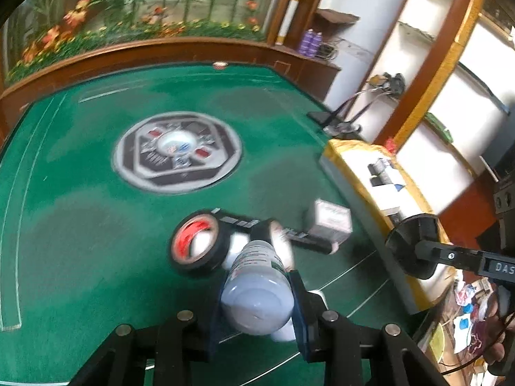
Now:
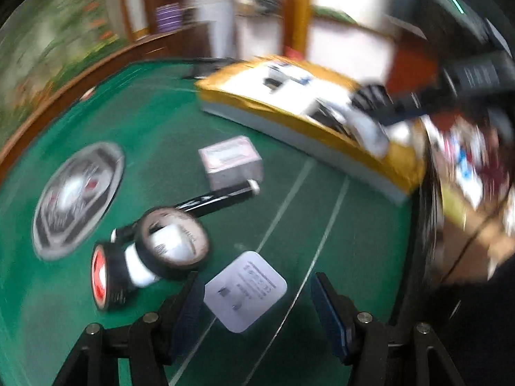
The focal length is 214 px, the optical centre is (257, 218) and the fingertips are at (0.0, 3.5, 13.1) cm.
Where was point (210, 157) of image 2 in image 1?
[322, 211]
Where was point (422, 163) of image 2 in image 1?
[438, 296]
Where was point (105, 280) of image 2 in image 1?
[206, 246]
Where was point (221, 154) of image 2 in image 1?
[330, 214]
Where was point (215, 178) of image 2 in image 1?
[316, 227]
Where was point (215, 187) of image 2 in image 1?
[311, 232]
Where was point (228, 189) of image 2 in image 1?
[318, 239]
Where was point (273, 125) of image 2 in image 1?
[365, 212]
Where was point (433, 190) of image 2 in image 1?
[433, 321]
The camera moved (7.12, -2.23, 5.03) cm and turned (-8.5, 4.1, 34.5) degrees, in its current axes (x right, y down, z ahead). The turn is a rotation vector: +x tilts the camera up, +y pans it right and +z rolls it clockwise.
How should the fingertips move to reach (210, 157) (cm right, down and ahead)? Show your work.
Match in image 1: (322, 211)
Lens distortion: small
Corrected for the turn = (322, 211) rotated by (8.5, -4.1, -34.5) degrees = (283, 149)
Shift in x = 283 − 210 = 73 px
Pixels from centre = 283 − 257 = 26 px
Depth = (focal length × move right − pixels from centre × move ahead) ÷ shift = (214 × 7.12 − 26 × 5.03) ÷ 73 = (1523.68 − 130.78) ÷ 73 = 1392.9 ÷ 73 = 19.1 cm
Right of the camera ≈ -4.4 cm
Down from the camera ≈ -5.7 cm
Offset = (right, down, depth) − fingertips = (-4.4, -5.7, 19.1) − (0.0, 3.5, 13.1) = (-4.4, -9.2, 6.0) cm
Would closing now pinch that exact spot? no
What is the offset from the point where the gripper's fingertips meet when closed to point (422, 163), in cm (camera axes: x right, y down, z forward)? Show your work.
Match in image 1: (438, 296)
Lens distortion: too large to triangulate
Depth by eye ≈ 18.1 cm
Right of the camera ≈ 18.4 cm
Down from the camera ≈ -6.1 cm
Offset = (right, down, depth) − fingertips = (18.4, -6.1, 18.1) − (0.0, 3.5, 13.1) = (18.4, -9.6, 5.0) cm
Would closing now pinch that exact spot? no
